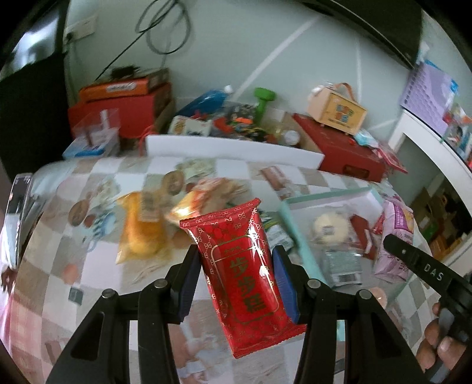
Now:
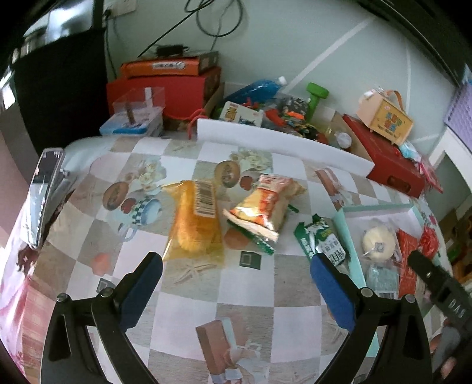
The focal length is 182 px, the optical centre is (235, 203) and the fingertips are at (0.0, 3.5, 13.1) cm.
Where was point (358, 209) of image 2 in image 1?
[305, 198]
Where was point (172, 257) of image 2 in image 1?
[125, 260]
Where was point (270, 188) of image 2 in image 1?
[203, 188]
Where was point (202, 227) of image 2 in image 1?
[147, 230]
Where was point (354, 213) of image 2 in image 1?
[301, 203]
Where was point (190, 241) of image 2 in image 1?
[137, 244]
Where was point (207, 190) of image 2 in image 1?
[150, 198]
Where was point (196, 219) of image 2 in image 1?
[141, 224]
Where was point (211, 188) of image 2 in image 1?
[154, 196]
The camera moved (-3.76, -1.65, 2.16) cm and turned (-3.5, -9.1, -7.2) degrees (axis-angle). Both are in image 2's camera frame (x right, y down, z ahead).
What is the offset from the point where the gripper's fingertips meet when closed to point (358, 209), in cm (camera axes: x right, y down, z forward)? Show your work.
Same point in image 1: (305, 198)
Lens distortion: too large to triangulate
Estimated depth: about 24.8 cm
Right of the camera: about 20.1 cm
Down from the camera: about 1.0 cm
From the fingertips = (right, down, depth) - fingertips = (20.1, 1.0, 24.8) - (0.0, 3.5, 13.1) = (20.1, -2.5, 11.7) cm
Between the fingers? no
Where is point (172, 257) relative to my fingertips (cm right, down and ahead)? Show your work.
Same point in image 1: (125, 260)
Lens distortion: too large to triangulate
Estimated depth: about 17.3 cm
Right of the camera: about -6.5 cm
Down from the camera: about 5.5 cm
From the fingertips = (right, down, depth) - fingertips = (-6.5, 5.5, 17.3) - (0.0, 3.5, 13.1) = (-6.5, 2.0, 4.2) cm
Between the fingers? no
